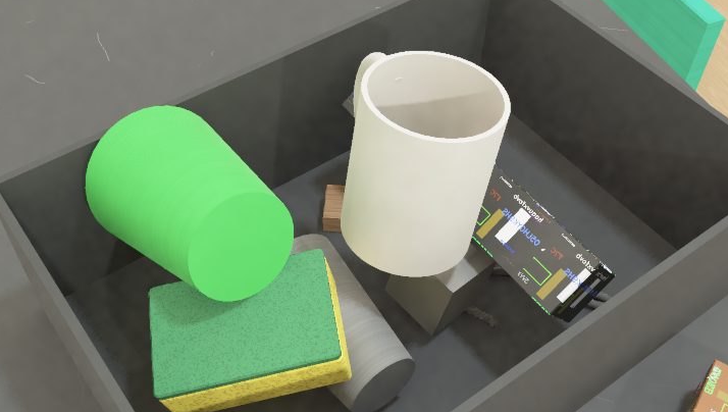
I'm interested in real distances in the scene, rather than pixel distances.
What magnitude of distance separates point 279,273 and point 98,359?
0.107 metres

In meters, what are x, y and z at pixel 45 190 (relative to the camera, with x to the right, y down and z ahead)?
(-0.184, -0.009, 0.494)

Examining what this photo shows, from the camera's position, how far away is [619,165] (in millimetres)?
608

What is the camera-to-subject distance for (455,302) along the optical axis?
1.713ft

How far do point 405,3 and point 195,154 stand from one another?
0.205m

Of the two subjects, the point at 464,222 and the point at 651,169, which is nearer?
the point at 464,222

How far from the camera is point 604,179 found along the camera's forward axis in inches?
24.74

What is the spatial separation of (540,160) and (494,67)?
8.5 centimetres

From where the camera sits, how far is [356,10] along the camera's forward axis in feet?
2.531

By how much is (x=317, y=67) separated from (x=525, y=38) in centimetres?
16.3

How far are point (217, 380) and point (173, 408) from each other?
36 millimetres

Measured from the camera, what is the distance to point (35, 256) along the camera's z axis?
439 millimetres

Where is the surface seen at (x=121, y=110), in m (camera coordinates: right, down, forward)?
(-0.193, -0.076, 0.682)

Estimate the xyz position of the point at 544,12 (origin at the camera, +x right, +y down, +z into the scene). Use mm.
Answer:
(126, -135, 599)

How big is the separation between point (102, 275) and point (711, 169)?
400 millimetres

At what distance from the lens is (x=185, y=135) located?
475 millimetres

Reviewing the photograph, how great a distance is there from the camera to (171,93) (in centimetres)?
69.6

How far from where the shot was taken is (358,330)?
483 mm

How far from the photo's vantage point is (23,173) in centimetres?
47.7
